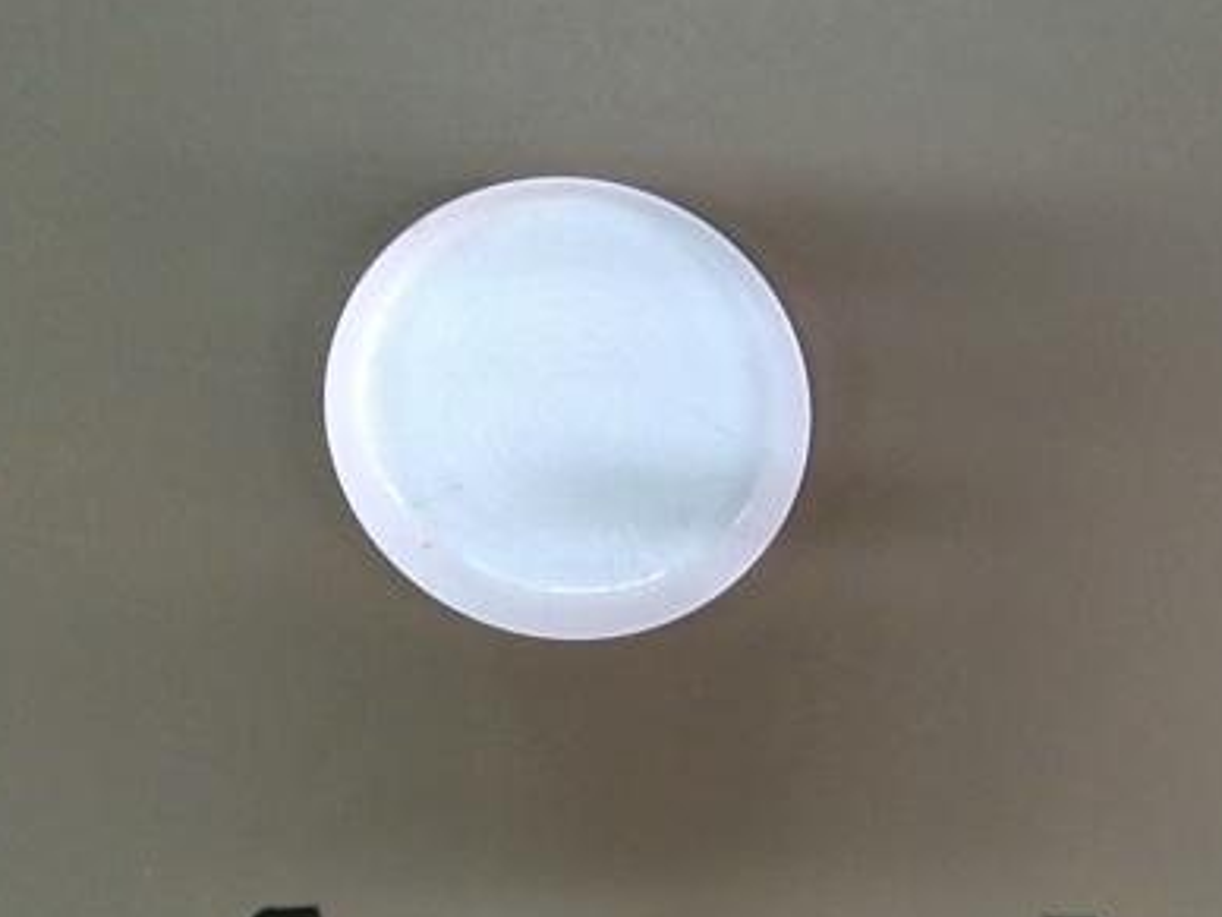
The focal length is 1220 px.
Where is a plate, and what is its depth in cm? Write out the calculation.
Pixel: (565, 373)
Opposite edges: (325, 408), (807, 408)
Span in pixels = 807 - 325 = 482 px
Actual span: about 18.3 cm
Distance from the camera = focal length * actual span / span in pixels = 1220 * 18.3 / 482 = 46.3 cm
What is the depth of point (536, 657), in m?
0.521
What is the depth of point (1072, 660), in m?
0.537
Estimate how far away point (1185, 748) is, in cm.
55.8
